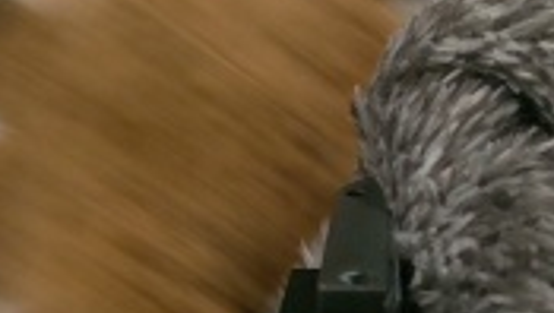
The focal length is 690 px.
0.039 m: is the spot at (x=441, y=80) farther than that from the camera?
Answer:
Yep.
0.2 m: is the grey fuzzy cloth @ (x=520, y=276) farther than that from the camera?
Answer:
Nope.
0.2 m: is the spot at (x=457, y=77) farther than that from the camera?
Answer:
Nope.
